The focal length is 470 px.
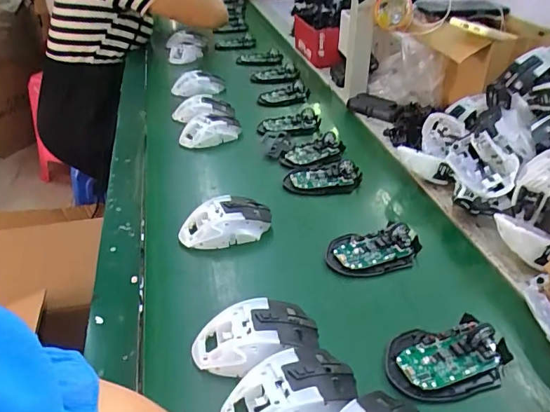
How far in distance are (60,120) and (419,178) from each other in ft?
3.291

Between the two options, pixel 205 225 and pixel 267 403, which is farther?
pixel 205 225

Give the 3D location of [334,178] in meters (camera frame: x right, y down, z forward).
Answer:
(0.086, -0.040, 0.679)

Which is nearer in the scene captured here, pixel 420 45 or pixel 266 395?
pixel 266 395

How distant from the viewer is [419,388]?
1.321 ft

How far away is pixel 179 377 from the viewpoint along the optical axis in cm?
46.2

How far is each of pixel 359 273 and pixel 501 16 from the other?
2.098 feet

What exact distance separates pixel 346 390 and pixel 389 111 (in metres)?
0.591

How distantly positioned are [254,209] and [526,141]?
1.239 feet

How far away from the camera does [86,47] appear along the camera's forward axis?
3.426ft

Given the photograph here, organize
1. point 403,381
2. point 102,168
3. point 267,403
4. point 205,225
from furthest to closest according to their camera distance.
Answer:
point 102,168 → point 205,225 → point 403,381 → point 267,403

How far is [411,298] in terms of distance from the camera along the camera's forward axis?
57.3 centimetres

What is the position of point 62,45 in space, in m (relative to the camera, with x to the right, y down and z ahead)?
(-0.486, -0.367, 1.058)

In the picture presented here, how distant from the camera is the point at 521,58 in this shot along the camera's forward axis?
70.8cm

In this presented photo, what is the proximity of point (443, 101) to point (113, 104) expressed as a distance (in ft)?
2.357

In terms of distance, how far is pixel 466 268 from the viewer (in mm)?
599

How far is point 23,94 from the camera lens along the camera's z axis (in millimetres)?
1842

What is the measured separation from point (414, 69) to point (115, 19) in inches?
25.65

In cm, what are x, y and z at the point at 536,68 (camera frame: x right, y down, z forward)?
(37.7, -19.9, 67.8)

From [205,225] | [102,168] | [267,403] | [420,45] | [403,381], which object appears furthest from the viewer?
[102,168]

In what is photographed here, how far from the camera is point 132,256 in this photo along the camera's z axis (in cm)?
55.1

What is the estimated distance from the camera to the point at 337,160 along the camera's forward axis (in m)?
0.722

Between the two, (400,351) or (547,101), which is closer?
(400,351)
